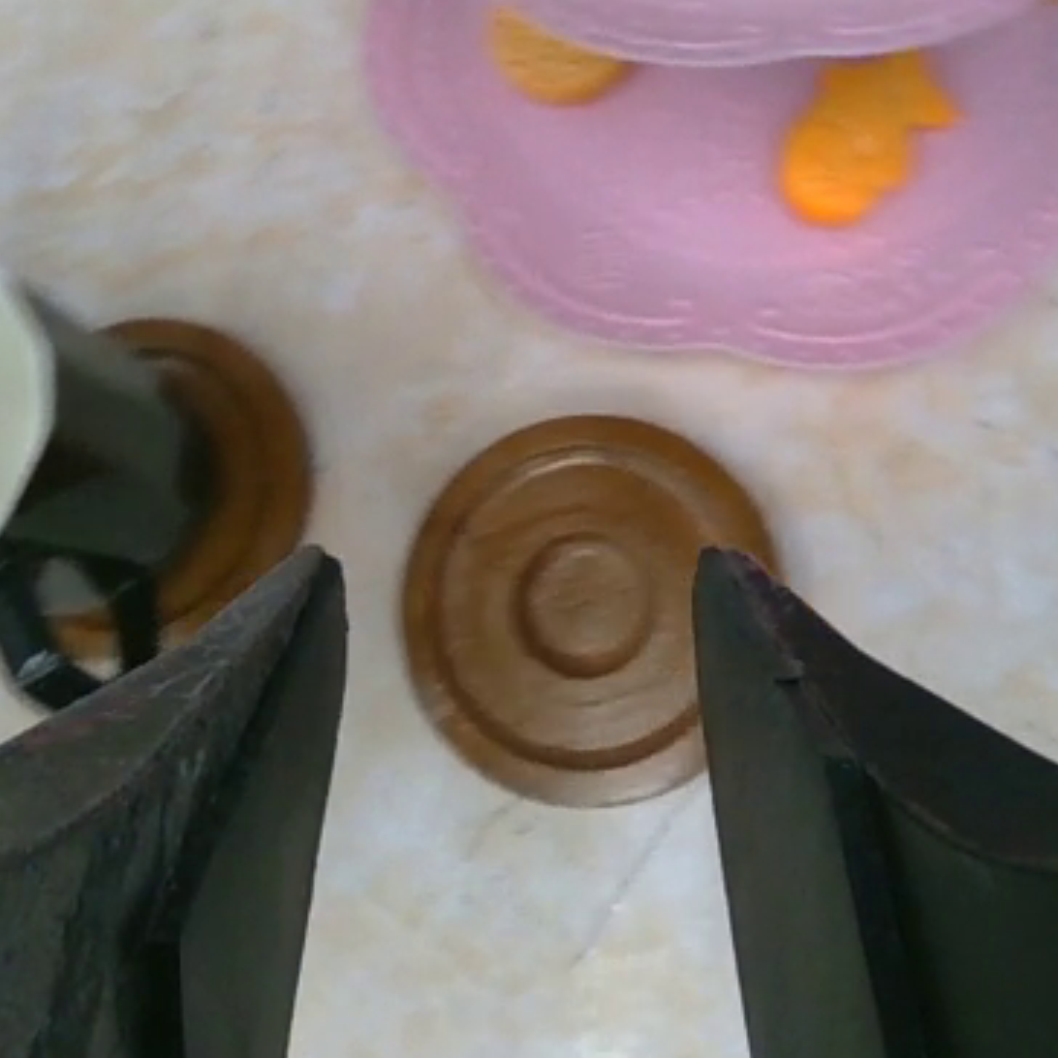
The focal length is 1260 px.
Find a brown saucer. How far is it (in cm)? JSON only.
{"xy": [571, 521], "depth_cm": 36.1}
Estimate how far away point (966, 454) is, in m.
0.350
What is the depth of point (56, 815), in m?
0.072
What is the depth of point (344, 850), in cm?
35.8
